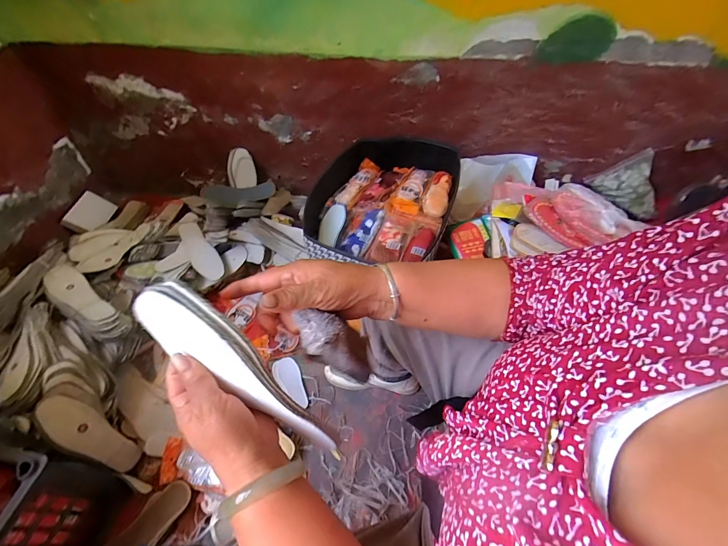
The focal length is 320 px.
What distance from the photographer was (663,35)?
87.4 centimetres

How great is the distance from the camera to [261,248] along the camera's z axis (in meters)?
0.919

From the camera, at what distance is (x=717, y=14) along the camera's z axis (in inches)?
32.87

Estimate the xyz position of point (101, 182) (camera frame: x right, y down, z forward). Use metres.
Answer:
(-1.050, -0.361, 1.298)

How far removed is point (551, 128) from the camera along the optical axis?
1093 mm

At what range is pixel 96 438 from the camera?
2.076ft

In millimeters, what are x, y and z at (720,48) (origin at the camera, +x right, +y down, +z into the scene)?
(992, -625, 902)

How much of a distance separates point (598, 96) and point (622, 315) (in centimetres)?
110.4

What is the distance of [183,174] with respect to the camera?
4.197 ft

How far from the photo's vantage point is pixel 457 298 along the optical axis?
0.342m

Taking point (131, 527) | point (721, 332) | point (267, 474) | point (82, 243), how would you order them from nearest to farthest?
1. point (721, 332)
2. point (267, 474)
3. point (131, 527)
4. point (82, 243)

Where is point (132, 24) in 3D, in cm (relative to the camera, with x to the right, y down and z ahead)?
(-69.2, -74.4, 97.0)

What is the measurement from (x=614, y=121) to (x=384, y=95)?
76.1cm

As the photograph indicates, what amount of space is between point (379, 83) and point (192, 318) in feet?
3.273

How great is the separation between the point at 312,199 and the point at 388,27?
0.494 m

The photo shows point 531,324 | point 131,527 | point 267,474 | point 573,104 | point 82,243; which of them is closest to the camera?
point 267,474

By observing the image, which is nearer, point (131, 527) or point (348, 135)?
point (131, 527)

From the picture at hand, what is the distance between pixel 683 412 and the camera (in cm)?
16.9

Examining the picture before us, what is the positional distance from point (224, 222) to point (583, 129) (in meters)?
1.218

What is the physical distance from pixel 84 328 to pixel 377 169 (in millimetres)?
847

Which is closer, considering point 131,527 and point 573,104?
point 131,527

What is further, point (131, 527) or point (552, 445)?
point (131, 527)

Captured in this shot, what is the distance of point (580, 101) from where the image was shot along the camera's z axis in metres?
1.016
